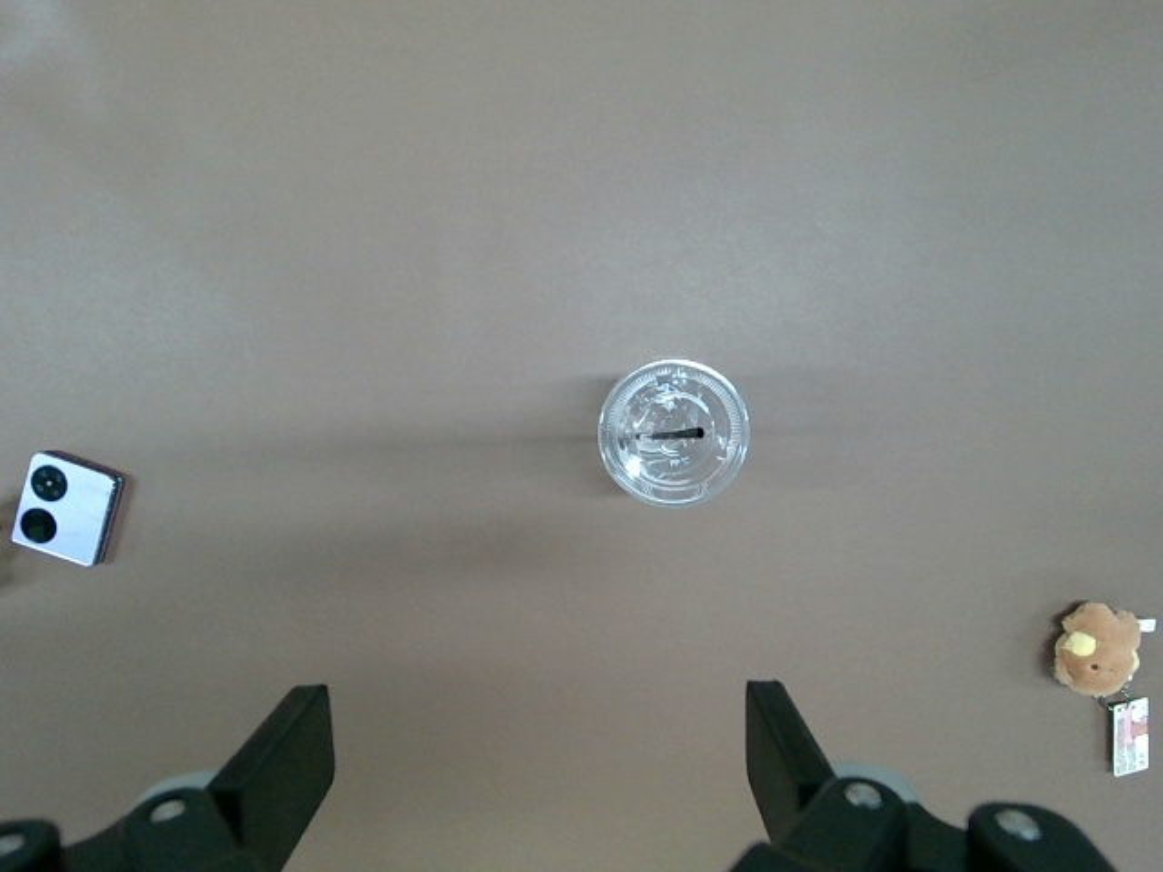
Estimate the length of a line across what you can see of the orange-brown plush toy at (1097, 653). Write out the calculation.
Actual span ≈ 7.5 cm
Opposite edges: (1086, 692), (1110, 609)
Apparent span = √((1110 - 1086)² + (692 - 609)²) = 86 px
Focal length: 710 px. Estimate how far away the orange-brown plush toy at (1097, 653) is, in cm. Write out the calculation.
Depth = focal length · actual span / apparent span = 710 · 7.5 / 86 = 61.9 cm
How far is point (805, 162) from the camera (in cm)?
57.0
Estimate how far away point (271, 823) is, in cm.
12.1
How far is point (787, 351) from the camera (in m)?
0.588
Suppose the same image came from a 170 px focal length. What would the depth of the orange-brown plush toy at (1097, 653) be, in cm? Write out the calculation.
Depth = focal length · actual span / apparent span = 170 · 7.5 / 86 = 14.8 cm
